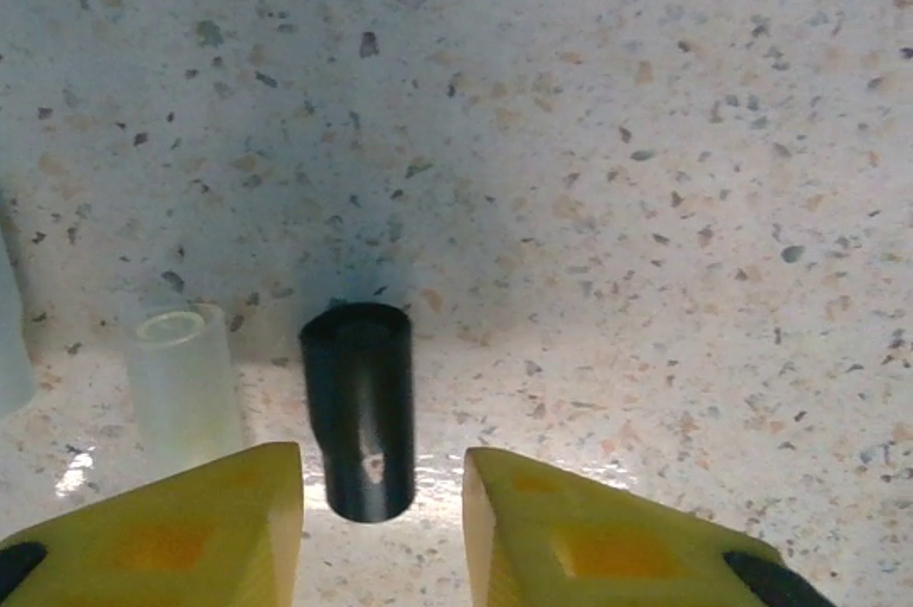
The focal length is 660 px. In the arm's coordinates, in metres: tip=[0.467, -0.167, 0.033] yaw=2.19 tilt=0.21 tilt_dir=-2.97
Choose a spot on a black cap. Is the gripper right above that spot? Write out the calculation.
Black cap: at (360, 412)
Where the gripper would land: (380, 473)
Gap right in the image ≈ -0.003 m
Gap up in the image ≈ 0.011 m
Image right, in the arm's axes = (cos(yaw), sin(yaw)) = (cos(2.19), sin(2.19)) = (-0.580, 0.814)
Image up, in the arm's axes = (-sin(yaw), cos(yaw)) = (-0.814, -0.580)
Move = gap right * image right + gap up * image up = -0.003 * (-0.580, 0.814) + 0.011 * (-0.814, -0.580) = (-0.007, -0.009) m
New position = tip + move = (0.467, -0.167) + (-0.007, -0.009) = (0.460, -0.176) m
Distance to move = sqrt((-0.007)^2 + (-0.009)^2) = 0.011 m
Lined up (within 0.02 m)? 0.011 < 0.02, so yes
